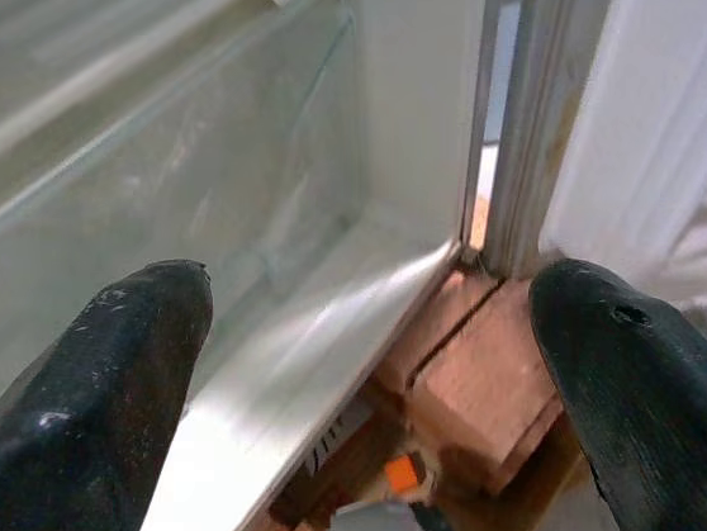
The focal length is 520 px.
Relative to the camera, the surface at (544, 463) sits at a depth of 54 centimeters.
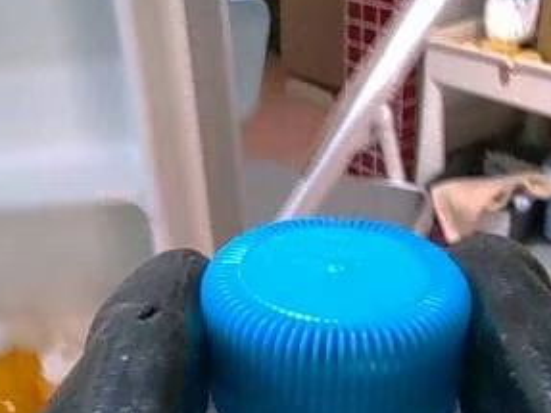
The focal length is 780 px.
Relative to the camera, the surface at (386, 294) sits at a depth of 8 centimeters.
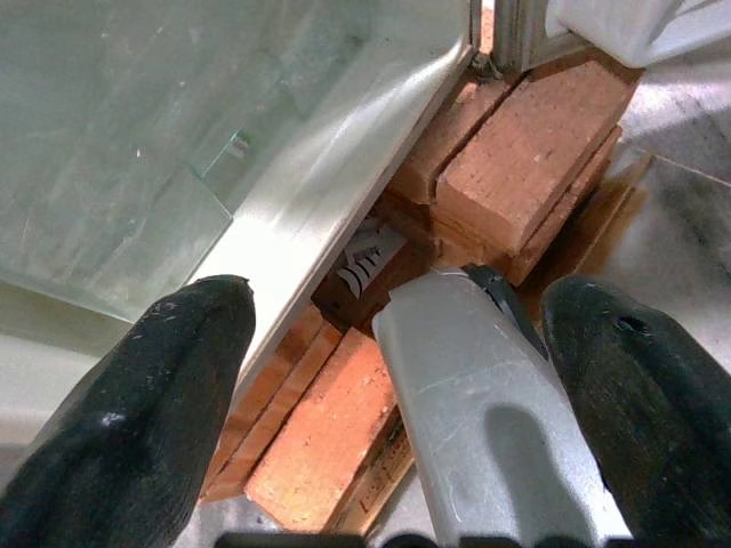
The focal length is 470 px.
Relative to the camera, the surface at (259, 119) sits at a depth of 37 centimeters.
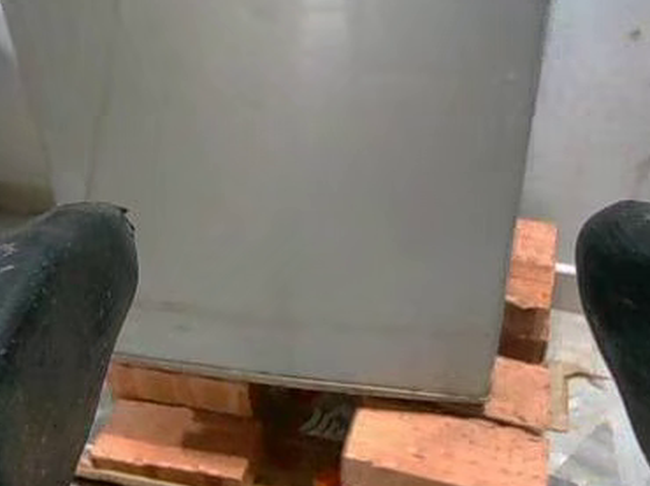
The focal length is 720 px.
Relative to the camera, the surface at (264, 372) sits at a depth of 82 centimeters.
